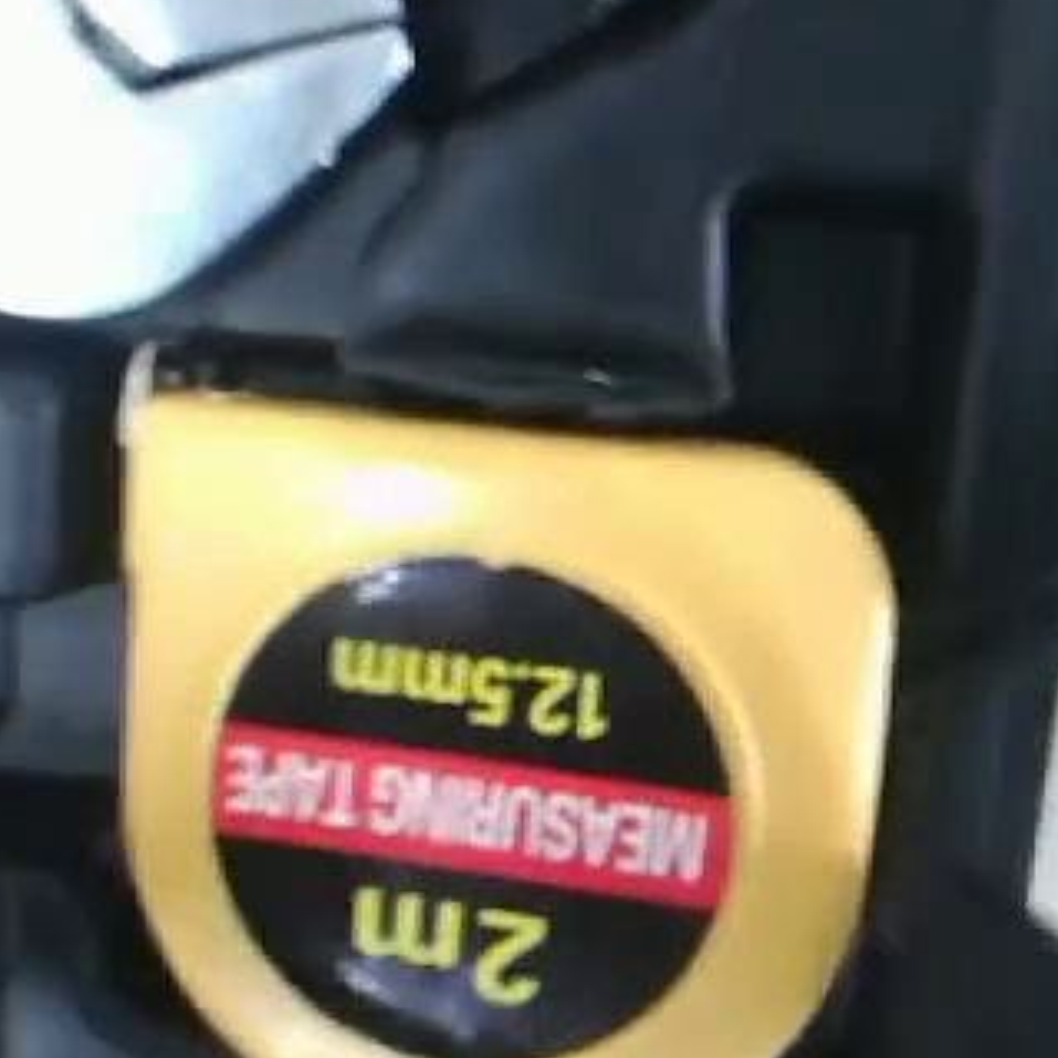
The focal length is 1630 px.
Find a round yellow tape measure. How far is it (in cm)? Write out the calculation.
Location: (502, 784)
Opposite edges: (129, 751), (875, 825)
Size in the image = √((875 − 129)² + (825 − 751)²) = 750 px
True size ≈ 5.8 cm
Depth = focal length × true size ÷ size in the image = 1630 × 5.8 ÷ 750 = 12.6 cm
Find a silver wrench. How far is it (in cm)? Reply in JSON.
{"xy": [67, 38], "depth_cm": 12.3}
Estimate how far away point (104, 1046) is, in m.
0.13
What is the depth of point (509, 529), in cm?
12.4
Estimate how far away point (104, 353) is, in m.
0.13
